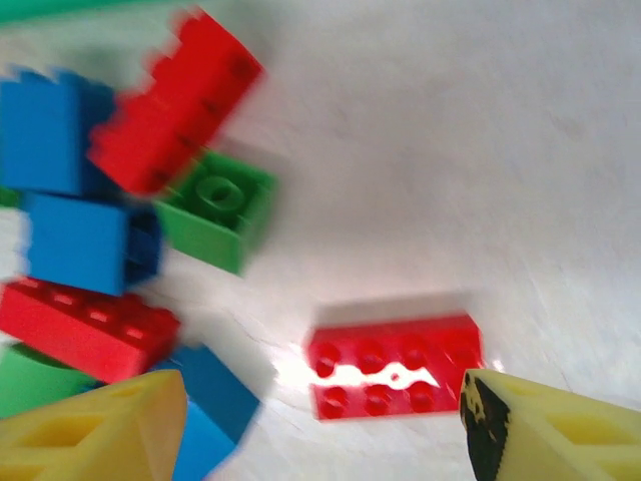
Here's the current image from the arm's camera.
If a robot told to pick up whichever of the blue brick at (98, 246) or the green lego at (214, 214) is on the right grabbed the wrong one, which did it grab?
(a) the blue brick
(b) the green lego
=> a
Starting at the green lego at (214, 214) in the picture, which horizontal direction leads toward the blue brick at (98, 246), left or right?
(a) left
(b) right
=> a
